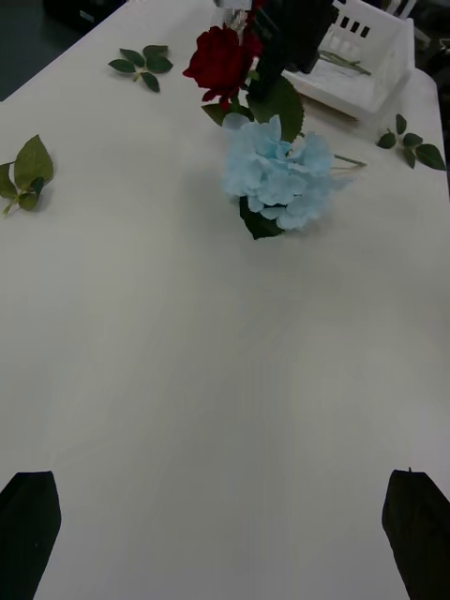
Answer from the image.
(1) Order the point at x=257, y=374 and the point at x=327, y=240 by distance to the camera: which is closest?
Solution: the point at x=257, y=374
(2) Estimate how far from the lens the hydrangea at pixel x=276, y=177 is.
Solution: 446 mm
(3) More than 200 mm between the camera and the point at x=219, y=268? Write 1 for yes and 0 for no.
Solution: 1
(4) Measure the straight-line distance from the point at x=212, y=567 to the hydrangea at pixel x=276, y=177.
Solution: 406 mm
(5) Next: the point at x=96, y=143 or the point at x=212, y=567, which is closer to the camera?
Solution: the point at x=212, y=567
